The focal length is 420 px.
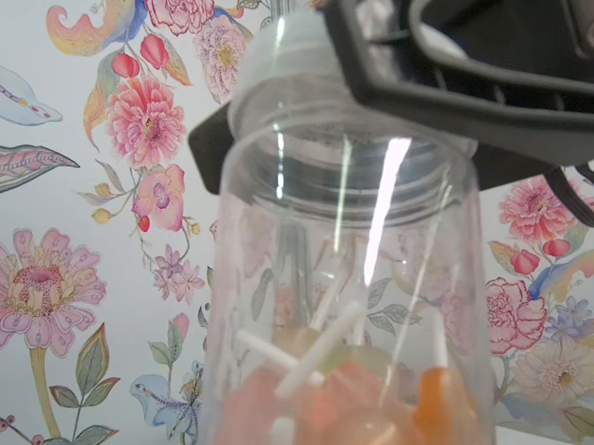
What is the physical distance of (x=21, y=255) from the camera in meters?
0.52

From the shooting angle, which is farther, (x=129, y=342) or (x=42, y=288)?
(x=129, y=342)

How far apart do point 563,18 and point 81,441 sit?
0.66 metres

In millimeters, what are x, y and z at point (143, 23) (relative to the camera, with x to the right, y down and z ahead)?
(-215, -267, 653)

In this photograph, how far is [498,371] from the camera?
69.8 cm

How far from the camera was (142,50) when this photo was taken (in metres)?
0.65

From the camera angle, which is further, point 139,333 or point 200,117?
point 200,117

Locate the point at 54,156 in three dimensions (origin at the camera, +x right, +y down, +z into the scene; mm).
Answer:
(-289, -73, 552)

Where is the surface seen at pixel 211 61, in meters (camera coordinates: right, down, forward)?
(-0.140, -0.255, 0.756)

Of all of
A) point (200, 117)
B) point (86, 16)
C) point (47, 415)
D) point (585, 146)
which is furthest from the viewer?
point (200, 117)

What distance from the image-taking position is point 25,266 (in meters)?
0.52

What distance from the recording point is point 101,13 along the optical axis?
1.977 ft

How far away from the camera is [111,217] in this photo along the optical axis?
1.991 feet

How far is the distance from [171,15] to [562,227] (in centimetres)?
68.9

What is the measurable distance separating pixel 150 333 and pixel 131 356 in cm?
4.0

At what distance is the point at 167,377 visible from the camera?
2.200ft

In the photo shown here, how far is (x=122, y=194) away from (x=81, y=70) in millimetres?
152

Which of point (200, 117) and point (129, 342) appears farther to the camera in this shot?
point (200, 117)

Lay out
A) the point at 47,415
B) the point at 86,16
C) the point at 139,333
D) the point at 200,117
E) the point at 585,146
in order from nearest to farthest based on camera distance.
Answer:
1. the point at 585,146
2. the point at 47,415
3. the point at 86,16
4. the point at 139,333
5. the point at 200,117

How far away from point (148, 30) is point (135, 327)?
0.41 meters

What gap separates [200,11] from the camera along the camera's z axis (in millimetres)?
738

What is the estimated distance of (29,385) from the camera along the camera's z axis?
519 millimetres

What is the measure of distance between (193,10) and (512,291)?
0.69 metres
